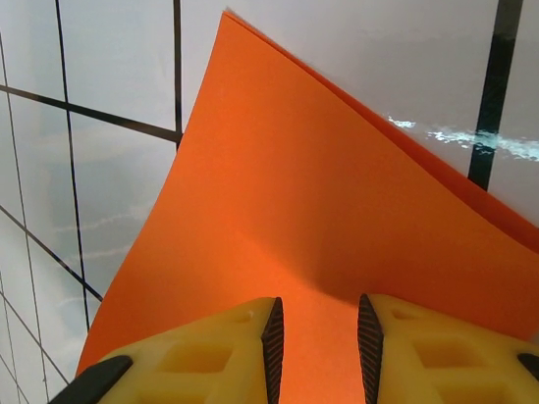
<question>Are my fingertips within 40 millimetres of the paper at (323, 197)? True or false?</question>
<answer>true</answer>
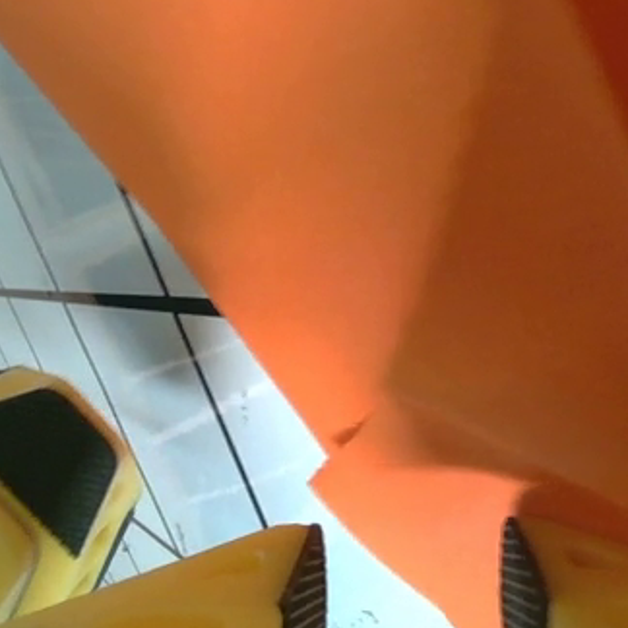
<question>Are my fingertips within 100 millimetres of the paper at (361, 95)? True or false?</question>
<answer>true</answer>
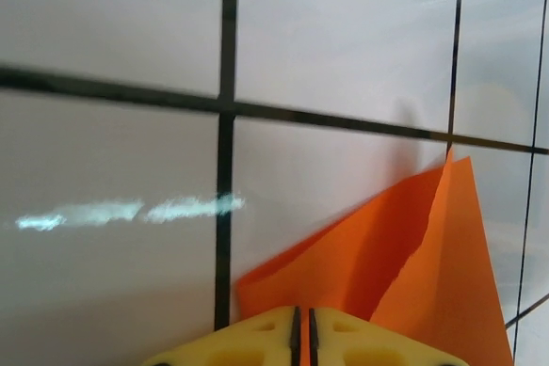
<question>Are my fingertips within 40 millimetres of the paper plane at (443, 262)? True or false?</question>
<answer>false</answer>
